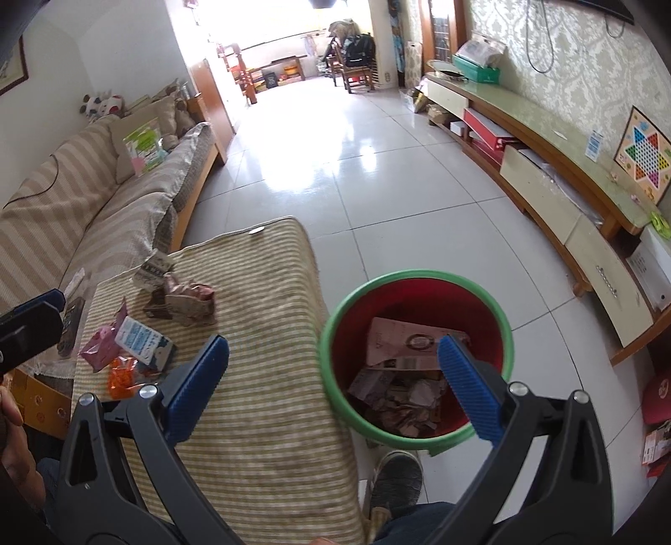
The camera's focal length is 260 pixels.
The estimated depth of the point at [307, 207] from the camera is four feet.
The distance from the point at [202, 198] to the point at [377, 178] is four feet.
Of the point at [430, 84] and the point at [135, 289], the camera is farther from the point at [430, 84].
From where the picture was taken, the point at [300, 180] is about four feet away.
